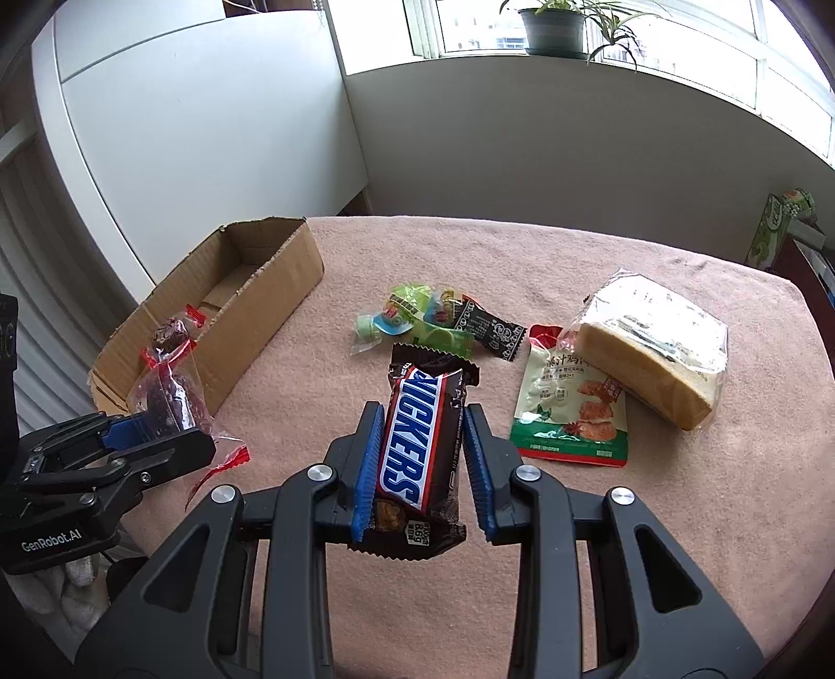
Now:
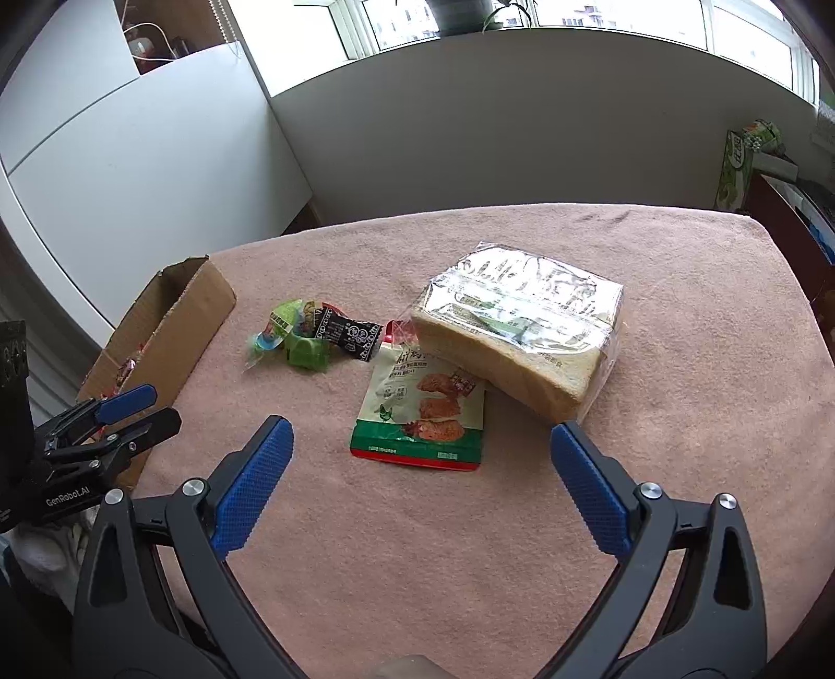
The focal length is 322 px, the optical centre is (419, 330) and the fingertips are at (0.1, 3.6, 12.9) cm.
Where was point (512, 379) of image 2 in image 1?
[663, 390]
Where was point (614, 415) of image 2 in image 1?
[711, 426]
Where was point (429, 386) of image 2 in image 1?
[588, 390]
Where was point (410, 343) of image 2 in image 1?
[562, 349]
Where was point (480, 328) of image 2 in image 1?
[645, 343]
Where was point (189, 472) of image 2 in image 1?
[272, 465]
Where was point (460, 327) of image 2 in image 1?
[631, 341]
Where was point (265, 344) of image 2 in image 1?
[388, 328]
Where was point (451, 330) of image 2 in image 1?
[624, 342]
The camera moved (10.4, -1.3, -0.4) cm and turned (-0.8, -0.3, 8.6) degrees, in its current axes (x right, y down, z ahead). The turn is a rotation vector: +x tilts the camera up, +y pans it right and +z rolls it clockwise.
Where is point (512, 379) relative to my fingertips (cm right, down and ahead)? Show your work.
In image 1: (663, 390)
Lens distortion: too large to triangulate
Estimated depth ≈ 15.1 cm
Right of the camera ≈ 4.6 cm
Down from the camera ≈ 2.4 cm
Offset = (right, down, depth) − fingertips = (4.6, 2.4, 15.1) − (0.1, 3.6, 12.9) = (4.5, -1.2, 2.2) cm
Is that point where the fingertips would close? no
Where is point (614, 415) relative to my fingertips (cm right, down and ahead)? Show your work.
In image 1: (711, 426)
Lens distortion: too large to triangulate
Estimated depth ≈ 14.7 cm
Right of the camera ≈ 10.6 cm
Down from the camera ≈ 4.6 cm
Offset = (right, down, depth) − fingertips = (10.6, 4.6, 14.7) − (0.1, 3.6, 12.9) = (10.5, 1.0, 1.8) cm
Is that point where the fingertips would close? no
